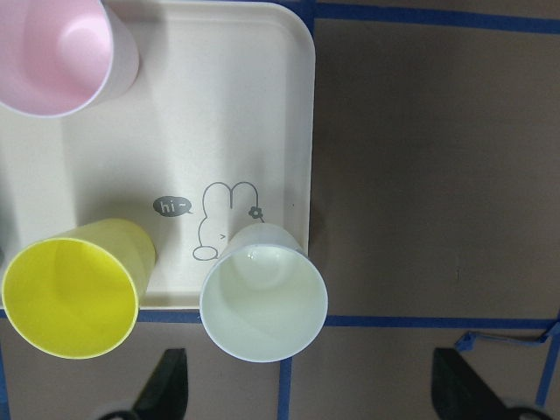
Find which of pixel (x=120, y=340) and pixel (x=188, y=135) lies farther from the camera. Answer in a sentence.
Pixel (x=188, y=135), it's more distant.
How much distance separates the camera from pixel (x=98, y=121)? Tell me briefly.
0.284m or so.
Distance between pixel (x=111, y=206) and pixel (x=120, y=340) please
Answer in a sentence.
It's about 0.108m.
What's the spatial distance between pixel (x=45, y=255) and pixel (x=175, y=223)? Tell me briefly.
Just about 0.087m.
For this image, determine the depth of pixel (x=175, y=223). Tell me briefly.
Somewhere near 0.306m.
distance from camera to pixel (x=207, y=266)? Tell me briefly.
0.316m, roughly.
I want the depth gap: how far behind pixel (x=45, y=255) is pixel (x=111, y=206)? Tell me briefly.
0.046m behind.
